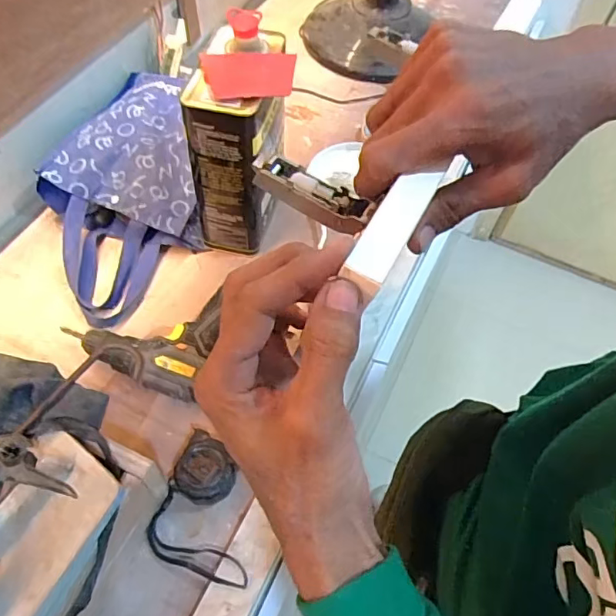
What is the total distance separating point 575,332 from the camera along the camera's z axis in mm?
1802

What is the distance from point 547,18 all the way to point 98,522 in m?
1.428

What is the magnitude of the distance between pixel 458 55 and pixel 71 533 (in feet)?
1.438

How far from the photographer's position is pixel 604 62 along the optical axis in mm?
288

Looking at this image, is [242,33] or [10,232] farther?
[10,232]

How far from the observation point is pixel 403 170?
26.8 cm

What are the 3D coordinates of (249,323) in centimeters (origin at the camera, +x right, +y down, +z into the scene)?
(-2.8, 0.7, 24.7)

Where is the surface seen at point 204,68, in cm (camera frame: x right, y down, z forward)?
(-12.0, -27.8, 60.2)

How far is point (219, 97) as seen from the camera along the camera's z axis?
57.5cm

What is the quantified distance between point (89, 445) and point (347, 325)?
351 mm

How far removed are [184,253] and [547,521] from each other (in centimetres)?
58.8

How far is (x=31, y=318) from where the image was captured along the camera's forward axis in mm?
691

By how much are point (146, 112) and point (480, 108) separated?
637mm

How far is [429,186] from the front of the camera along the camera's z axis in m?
0.273

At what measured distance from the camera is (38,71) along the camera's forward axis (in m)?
0.674

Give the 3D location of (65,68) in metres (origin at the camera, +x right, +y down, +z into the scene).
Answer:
(-0.331, -0.325, 0.706)

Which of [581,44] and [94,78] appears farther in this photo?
[94,78]

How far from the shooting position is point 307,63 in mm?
1006

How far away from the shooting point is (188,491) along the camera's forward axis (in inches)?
21.86

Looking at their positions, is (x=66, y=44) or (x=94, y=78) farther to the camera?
(x=94, y=78)

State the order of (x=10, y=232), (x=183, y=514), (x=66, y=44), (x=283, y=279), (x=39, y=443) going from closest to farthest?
1. (x=283, y=279)
2. (x=39, y=443)
3. (x=183, y=514)
4. (x=66, y=44)
5. (x=10, y=232)

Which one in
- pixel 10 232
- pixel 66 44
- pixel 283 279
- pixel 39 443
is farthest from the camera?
pixel 10 232

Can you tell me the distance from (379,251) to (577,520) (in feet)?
0.604
